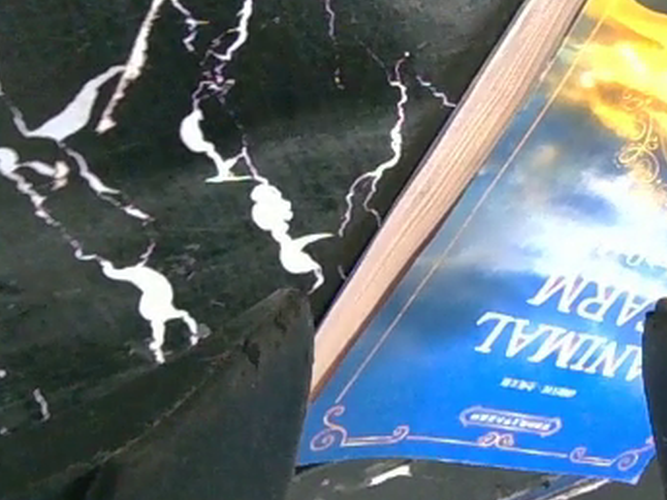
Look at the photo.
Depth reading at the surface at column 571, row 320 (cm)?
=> The depth is 22.7cm.
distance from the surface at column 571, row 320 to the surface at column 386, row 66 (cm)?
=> Approximately 9.4cm.
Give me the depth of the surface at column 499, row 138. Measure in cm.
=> I'd estimate 17.5cm.
